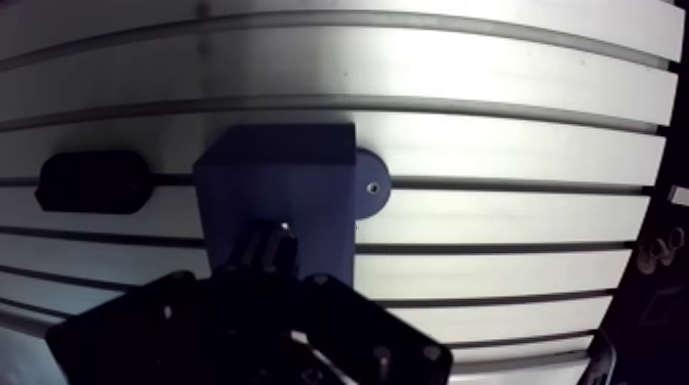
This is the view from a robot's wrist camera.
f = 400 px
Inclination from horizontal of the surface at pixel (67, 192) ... 8 degrees
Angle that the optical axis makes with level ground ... 65 degrees
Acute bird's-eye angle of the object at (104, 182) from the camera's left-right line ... 1 degree
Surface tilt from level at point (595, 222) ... 0 degrees
